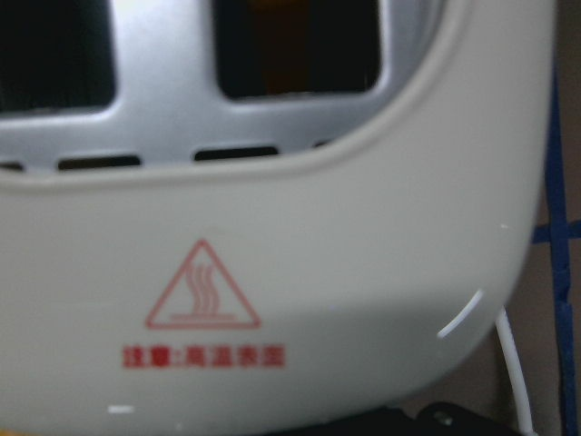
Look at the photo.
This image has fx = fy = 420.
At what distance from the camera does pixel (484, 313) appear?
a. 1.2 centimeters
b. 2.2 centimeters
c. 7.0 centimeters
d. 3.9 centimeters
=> c
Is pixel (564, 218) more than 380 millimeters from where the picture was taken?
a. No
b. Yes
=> a
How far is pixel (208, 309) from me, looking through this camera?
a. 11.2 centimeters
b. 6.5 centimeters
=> b
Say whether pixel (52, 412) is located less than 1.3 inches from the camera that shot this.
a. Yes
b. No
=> b
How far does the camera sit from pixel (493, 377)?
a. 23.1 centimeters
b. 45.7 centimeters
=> a
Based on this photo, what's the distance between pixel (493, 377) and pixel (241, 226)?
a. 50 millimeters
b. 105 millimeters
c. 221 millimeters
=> c
